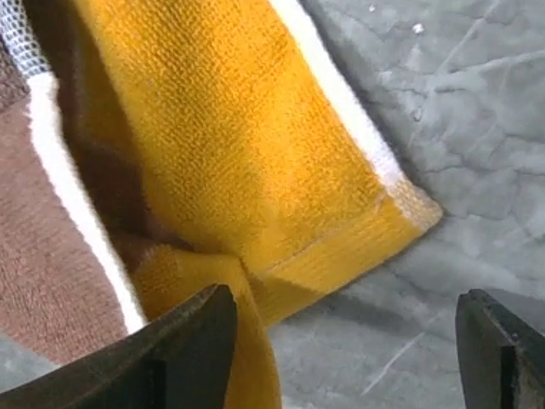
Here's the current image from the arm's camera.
Q: i need the depth for the point at (511, 26)
A. 47 cm
B. 12 cm
C. 6 cm
D. 23 cm
A: B
Q: In this picture, how far from the camera is the point at (385, 155)?
A. 8 cm
B. 14 cm
A: B
Q: how far away is the point at (313, 3) from the camera in this shot
A. 23 cm
B. 8 cm
C. 13 cm
A: C
Q: Range to the point at (451, 12)?
A. 6 cm
B. 3 cm
C. 12 cm
A: C
Q: Find out if the point at (206, 136) is farther than 30 cm from the camera
A. Yes
B. No
A: B
Q: How far from the camera would you say the point at (429, 249) is?
A. 8 cm
B. 46 cm
C. 15 cm
D. 26 cm
A: C
Q: What distance is the point at (411, 135) from the camera at?
A. 5 cm
B. 8 cm
C. 14 cm
D. 3 cm
A: C
Q: Distance from the point at (206, 136) to the point at (511, 26)?
A. 4 cm
B. 5 cm
C. 8 cm
D. 11 cm
A: C
